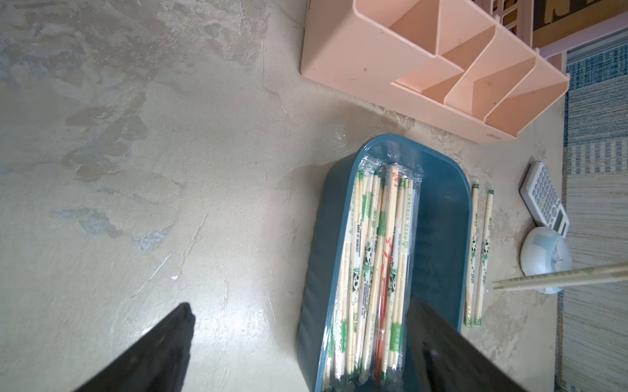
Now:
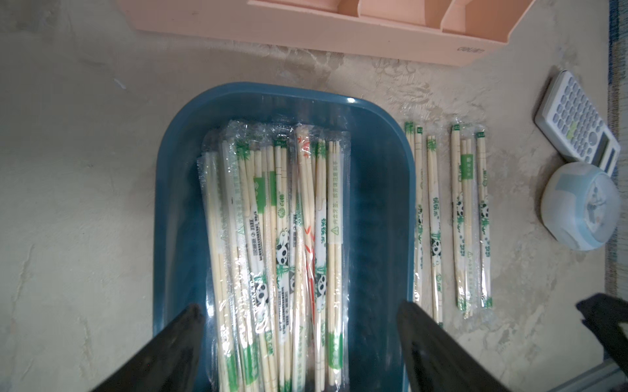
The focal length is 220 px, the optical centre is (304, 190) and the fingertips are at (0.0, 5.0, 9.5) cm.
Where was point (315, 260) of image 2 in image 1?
[392, 263]
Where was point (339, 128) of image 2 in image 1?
[416, 171]
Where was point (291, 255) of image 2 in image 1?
[372, 257]
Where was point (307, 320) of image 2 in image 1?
[379, 310]
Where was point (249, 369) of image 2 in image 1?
[342, 341]
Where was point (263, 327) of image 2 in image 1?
[354, 309]
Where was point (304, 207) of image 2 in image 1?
[387, 223]
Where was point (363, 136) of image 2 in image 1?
[433, 179]
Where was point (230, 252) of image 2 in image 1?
[344, 245]
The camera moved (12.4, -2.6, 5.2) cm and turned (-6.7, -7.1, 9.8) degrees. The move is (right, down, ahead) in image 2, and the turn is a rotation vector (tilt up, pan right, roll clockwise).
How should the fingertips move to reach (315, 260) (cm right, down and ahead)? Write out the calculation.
In image 1: (392, 263)
Lens distortion: small
Corrected for the turn = (392, 263) rotated by (6.7, 7.1, -9.8) degrees = (432, 220)
Shift in x = 432 − 315 = 117 px
Pixels from centre = 432 − 304 = 128 px
Depth = (focal length × move right − pixels from centre × move ahead) ÷ shift = (220 × 12.4 − 128 × 5.2) ÷ 117 = (2728 − 665.6) ÷ 117 = 2062.4 ÷ 117 = 17.6 cm
Right of the camera ≈ 0.9 cm
Down from the camera ≈ 5.2 cm
Offset = (right, down, depth) − fingertips = (0.9, 5.2, 17.6) − (0.0, 5.0, 9.5) = (0.9, 0.2, 8.1) cm
Between the fingers? no
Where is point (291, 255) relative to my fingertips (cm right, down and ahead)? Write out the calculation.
In image 1: (372, 257)
Lens distortion: small
Corrected for the turn = (372, 257) rotated by (6.7, 7.1, -9.8) degrees = (410, 217)
Shift in x = 410 − 291 = 119 px
Pixels from centre = 410 − 304 = 106 px
Depth = (focal length × move right − pixels from centre × move ahead) ÷ shift = (220 × 12.4 − 106 × 5.2) ÷ 119 = (2728 − 551.2) ÷ 119 = 2176.8 ÷ 119 = 18.3 cm
Right of the camera ≈ -1.1 cm
Down from the camera ≈ 5.0 cm
Offset = (right, down, depth) − fingertips = (-1.1, 5.0, 18.3) − (0.0, 5.0, 9.5) = (-1.1, 0.0, 8.8) cm
Between the fingers? no
